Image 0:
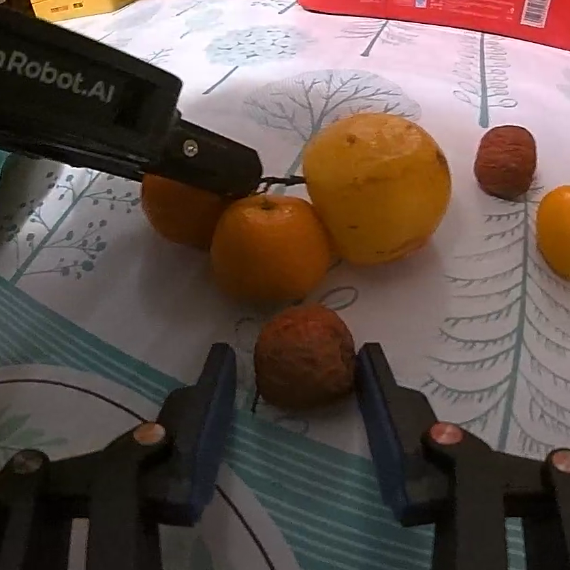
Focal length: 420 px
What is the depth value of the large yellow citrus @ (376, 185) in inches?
Approx. 5 inches.
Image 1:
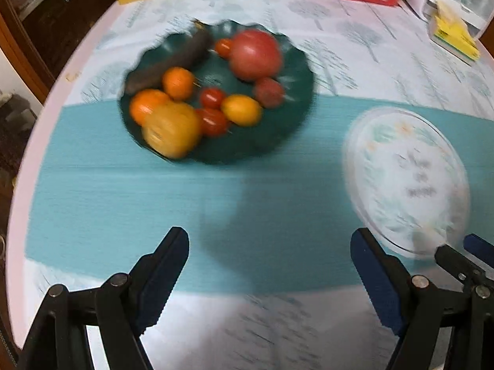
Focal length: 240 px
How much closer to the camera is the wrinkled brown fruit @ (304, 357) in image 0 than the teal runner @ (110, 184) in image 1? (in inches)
5 inches.
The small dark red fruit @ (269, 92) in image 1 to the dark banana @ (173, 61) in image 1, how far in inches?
Approx. 5 inches.
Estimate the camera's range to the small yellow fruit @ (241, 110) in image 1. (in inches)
Approx. 9 inches.
